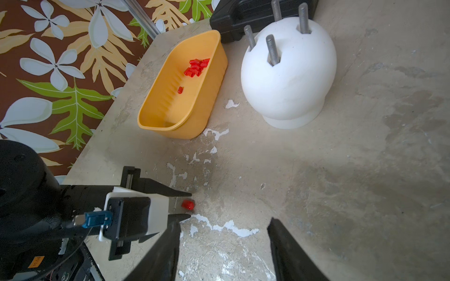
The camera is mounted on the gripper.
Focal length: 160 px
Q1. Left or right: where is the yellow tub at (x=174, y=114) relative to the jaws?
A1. left

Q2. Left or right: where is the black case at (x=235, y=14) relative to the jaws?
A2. right

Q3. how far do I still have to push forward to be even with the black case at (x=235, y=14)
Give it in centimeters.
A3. 38.0

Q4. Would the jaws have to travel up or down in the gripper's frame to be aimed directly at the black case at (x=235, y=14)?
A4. up

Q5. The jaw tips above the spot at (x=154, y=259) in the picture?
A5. yes

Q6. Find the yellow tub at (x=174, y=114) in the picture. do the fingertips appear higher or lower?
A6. lower

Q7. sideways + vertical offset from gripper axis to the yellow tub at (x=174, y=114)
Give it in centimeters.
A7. left: 13.0 / down: 3.8

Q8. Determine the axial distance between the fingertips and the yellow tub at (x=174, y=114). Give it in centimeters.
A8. 32.3

